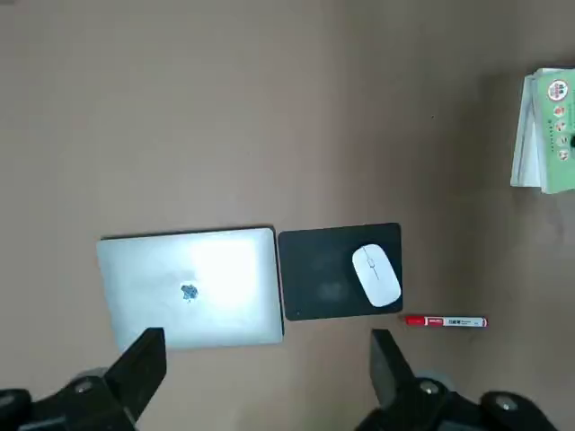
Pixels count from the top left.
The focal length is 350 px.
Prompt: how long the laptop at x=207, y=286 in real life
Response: 306 mm.

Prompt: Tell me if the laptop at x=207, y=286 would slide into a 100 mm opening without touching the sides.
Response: No.

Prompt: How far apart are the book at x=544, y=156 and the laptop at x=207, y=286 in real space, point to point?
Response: 570 mm.

